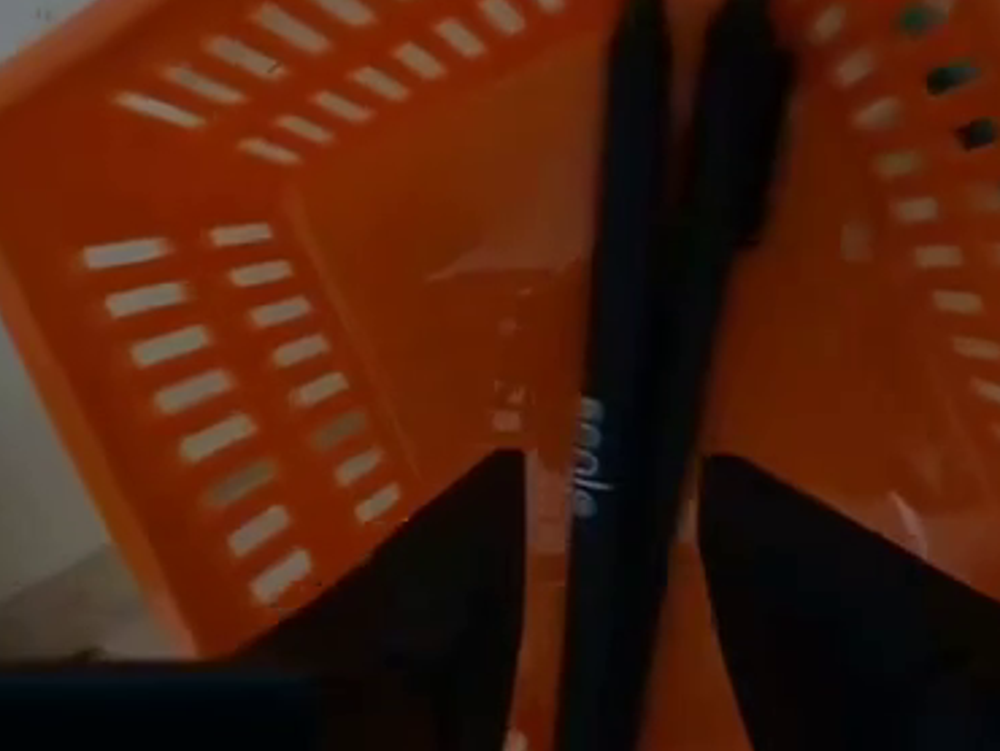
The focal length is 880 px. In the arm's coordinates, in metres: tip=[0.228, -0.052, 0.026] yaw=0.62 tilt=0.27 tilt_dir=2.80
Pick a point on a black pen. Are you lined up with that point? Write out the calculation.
Black pen: at (604, 393)
Going straight down, the gripper lands at: (635, 448)
Gap right in the image ≈ -0.005 m
Gap up in the image ≈ 0.008 m
Image right, in the arm's axes = (cos(yaw), sin(yaw)) = (cos(0.62), sin(0.62)) = (0.814, 0.581)
Image up, in the arm's axes = (-sin(yaw), cos(yaw)) = (-0.581, 0.814)
Move = gap right × image right + gap up × image up = -0.005 × (0.814, 0.581) + 0.008 × (-0.581, 0.814) = (-0.009, 0.004) m
New position = tip + move = (0.228, -0.052) + (-0.009, 0.004) = (0.219, -0.048) m
Length of the move = √((-0.009)² + 0.004²) = 0.010 m
Lined up (within 0.02 m)? 0.010 < 0.02, so yes
